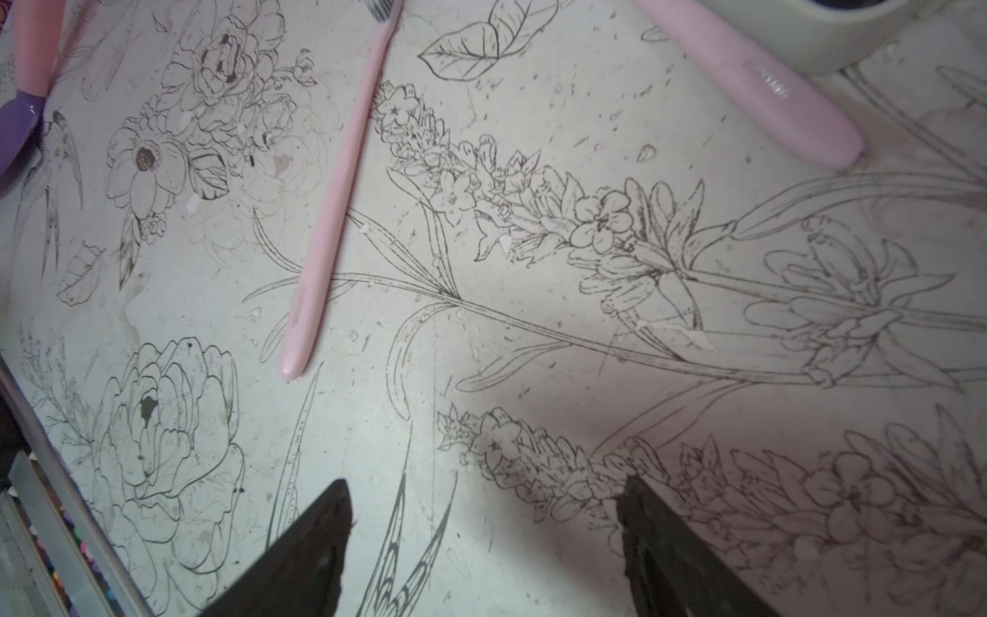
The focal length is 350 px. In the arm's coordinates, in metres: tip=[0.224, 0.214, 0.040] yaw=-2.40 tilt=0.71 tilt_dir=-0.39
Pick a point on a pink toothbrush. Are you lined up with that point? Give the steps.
Pink toothbrush: pixel (769, 91)
Going straight down, the gripper lands at: (517, 468)
Error right in the image ~ 0.086 m
Error up in the image ~ 0.116 m
Image right, in the arm's axes = (cos(yaw), sin(yaw)) = (cos(-2.40), sin(-2.40)) = (-0.737, -0.675)
Image up, in the arm's axes = (-sin(yaw), cos(yaw)) = (0.675, -0.737)
Move = error right * image right + error up * image up = 0.086 * (-0.737, -0.675) + 0.116 * (0.675, -0.737) = (0.015, -0.144) m
Goal = tip + move = (0.224, 0.214) + (0.015, -0.144) = (0.239, 0.070) m
Distance to move = sqrt(0.015**2 + (-0.144)**2) = 0.145 m
Lined up (within 0.02 m)? 0.145 >= 0.02, so no
